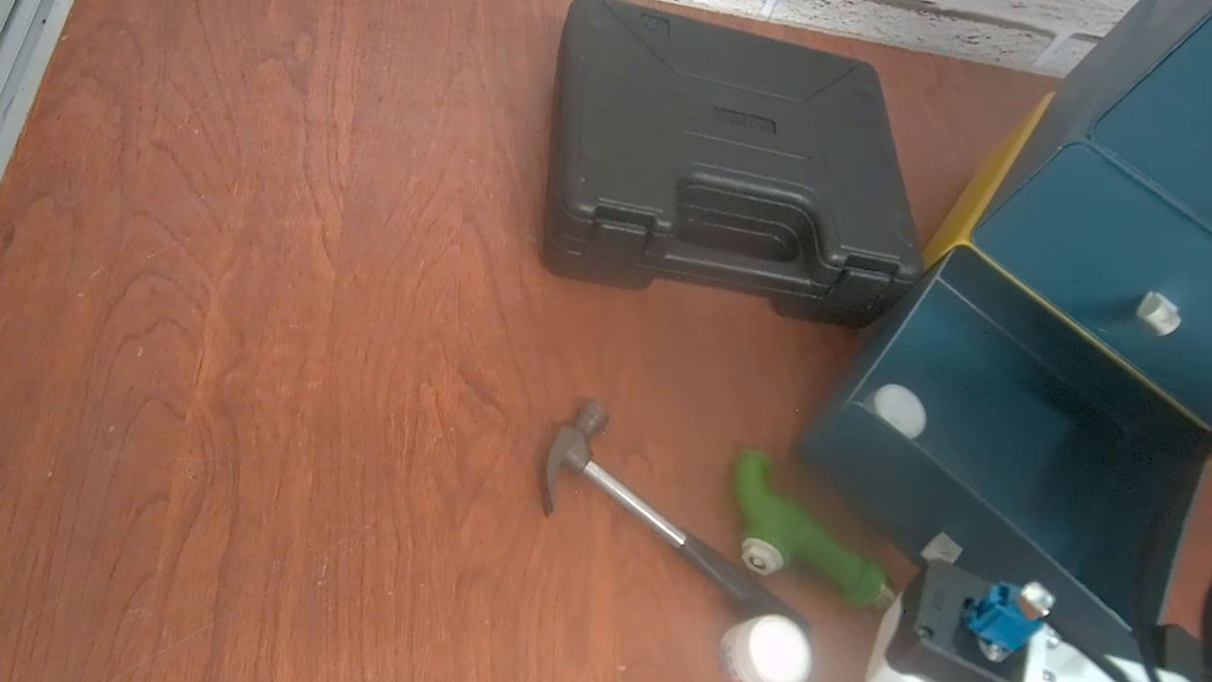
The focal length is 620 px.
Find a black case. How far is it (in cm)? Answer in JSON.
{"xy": [725, 171], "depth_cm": 37.8}
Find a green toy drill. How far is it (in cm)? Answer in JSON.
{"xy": [781, 534], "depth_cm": 34.8}
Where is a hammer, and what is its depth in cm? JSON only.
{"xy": [570, 453], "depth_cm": 34.4}
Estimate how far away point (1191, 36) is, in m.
0.257
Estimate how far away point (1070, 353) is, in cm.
38.6
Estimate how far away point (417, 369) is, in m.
0.365
